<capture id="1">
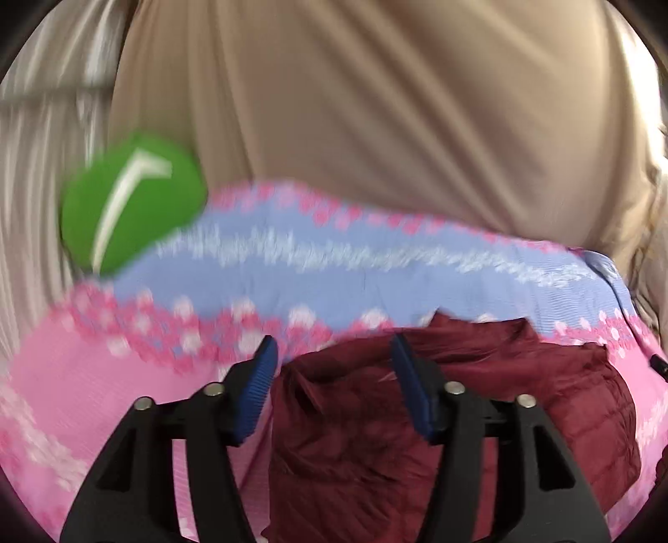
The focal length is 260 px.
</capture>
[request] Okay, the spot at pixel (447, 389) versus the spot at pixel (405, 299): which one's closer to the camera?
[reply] The spot at pixel (447, 389), I think.
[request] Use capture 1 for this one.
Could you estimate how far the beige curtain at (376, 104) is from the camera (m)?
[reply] The depth is 0.379 metres.
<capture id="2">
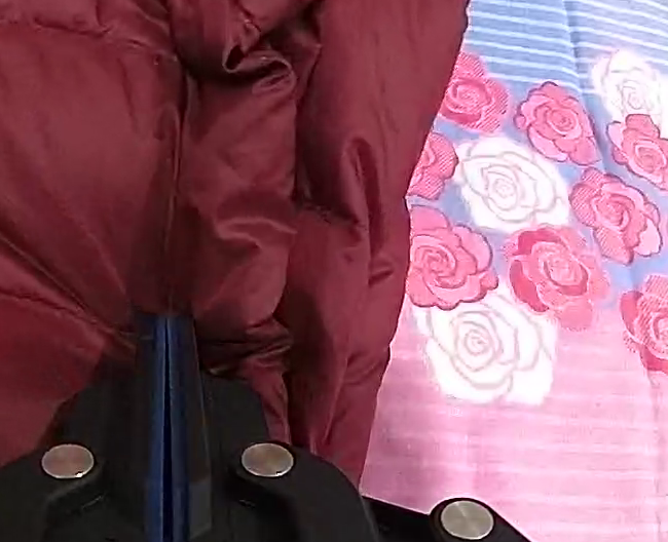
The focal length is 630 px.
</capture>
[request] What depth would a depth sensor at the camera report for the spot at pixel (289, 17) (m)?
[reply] It's 0.115 metres away.
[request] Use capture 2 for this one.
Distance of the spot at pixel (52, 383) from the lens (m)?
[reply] Depth: 0.102 metres.
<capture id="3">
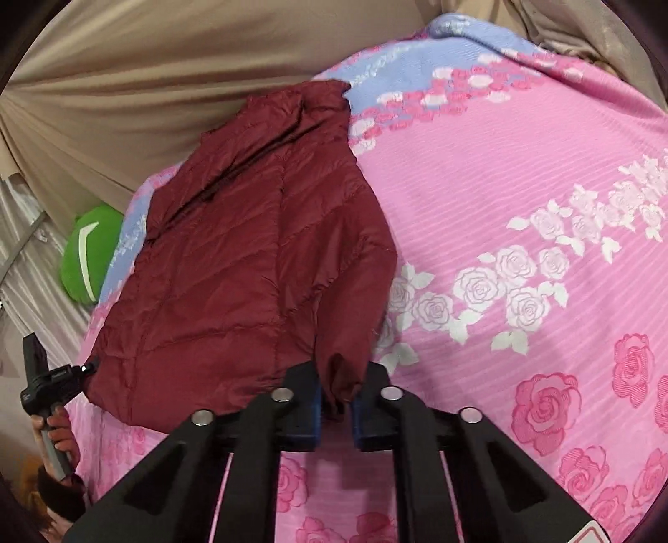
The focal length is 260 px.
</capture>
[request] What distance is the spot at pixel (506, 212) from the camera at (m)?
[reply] I'd estimate 0.133 metres.
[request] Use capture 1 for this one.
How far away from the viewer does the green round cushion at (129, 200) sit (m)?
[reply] Close to 0.358 metres.
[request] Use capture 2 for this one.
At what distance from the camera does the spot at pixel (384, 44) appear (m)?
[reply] 0.127 metres.
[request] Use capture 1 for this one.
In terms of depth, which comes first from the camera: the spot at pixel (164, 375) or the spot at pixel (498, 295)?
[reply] Looks like the spot at pixel (164, 375).
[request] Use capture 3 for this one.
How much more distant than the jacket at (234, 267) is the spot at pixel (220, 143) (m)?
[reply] About 0.184 metres.
